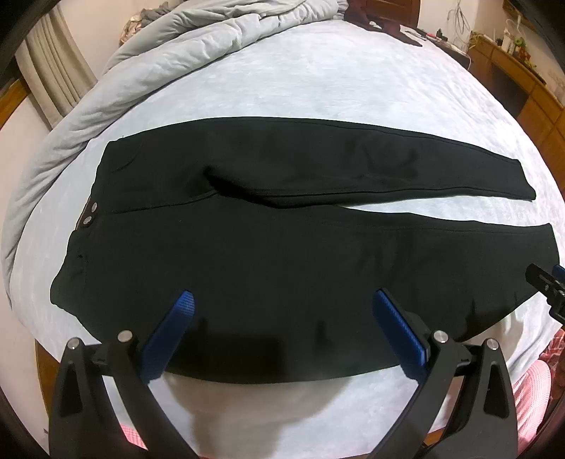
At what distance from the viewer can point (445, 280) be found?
0.193 metres

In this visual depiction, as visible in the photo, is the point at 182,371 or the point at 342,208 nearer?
the point at 182,371

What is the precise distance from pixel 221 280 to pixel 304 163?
17.5 cm

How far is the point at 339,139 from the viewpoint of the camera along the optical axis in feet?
0.969

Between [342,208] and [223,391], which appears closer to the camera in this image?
[223,391]

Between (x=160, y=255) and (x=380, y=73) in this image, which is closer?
(x=160, y=255)

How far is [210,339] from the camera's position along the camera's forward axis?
18.1 cm

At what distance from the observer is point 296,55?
487mm

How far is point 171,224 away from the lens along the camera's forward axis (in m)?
0.233

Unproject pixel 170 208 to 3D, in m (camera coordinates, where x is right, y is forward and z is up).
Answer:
(-0.139, 0.242, 0.031)

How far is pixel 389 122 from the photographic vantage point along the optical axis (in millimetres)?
324

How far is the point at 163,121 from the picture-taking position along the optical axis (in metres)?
0.352

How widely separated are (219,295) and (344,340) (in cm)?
12.5

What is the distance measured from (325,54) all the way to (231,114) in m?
0.429

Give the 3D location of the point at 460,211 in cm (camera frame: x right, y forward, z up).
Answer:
(25.5, 23.8, 3.2)

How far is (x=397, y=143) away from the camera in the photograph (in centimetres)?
29.6

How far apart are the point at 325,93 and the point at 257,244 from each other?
34.9 cm

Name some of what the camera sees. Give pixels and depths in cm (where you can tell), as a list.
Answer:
- rumpled grey duvet (159, 63)
- pale bed sheet (317, 88): 38.1 cm
